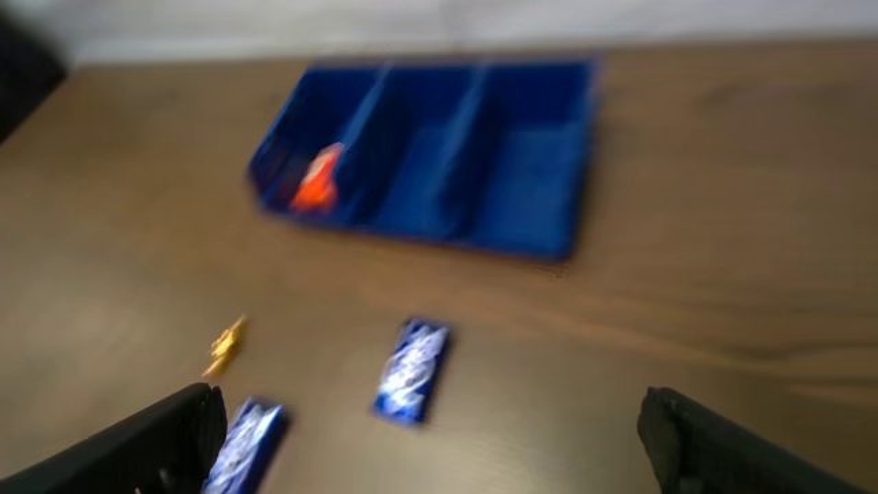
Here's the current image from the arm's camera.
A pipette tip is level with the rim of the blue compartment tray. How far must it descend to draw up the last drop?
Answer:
3.0 in.
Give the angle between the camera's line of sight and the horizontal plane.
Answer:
55°.
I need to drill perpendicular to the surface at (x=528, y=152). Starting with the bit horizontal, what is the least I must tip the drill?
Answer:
89°.
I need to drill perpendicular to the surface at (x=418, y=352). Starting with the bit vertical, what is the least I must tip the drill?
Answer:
1°.
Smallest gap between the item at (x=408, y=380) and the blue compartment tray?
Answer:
2.6 in.
